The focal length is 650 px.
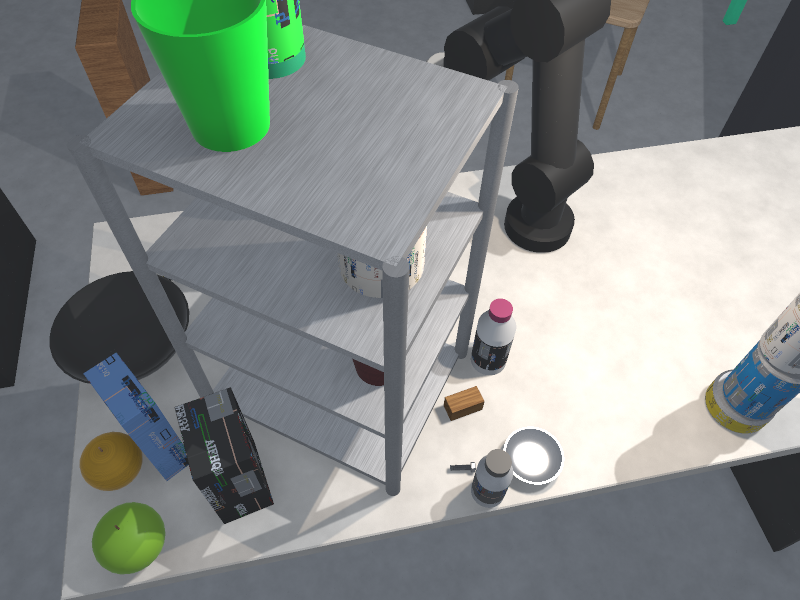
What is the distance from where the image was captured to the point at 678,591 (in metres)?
1.566

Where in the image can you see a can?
[759,386]

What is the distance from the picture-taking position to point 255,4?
0.475 metres

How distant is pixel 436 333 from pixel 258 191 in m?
0.347

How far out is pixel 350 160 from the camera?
1.689ft

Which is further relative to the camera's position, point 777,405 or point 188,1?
point 777,405

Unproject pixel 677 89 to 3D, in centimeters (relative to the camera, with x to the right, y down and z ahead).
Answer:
(115.4, -87.5, 268.5)

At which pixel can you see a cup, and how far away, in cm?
(212,65), 44.3 cm

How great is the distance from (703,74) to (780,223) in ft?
6.370

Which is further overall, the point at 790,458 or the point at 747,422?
the point at 790,458

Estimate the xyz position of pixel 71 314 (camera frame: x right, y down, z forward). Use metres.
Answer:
(-0.475, 0.021, 0.933)

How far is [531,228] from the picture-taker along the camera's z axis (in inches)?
41.27

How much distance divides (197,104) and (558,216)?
2.260 feet

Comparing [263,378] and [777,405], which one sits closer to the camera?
[263,378]

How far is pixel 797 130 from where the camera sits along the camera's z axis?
1.249 m

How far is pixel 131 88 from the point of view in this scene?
6.389 feet

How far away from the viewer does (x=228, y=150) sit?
1.697 feet

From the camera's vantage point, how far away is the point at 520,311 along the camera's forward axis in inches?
39.24

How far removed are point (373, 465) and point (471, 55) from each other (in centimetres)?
58.4
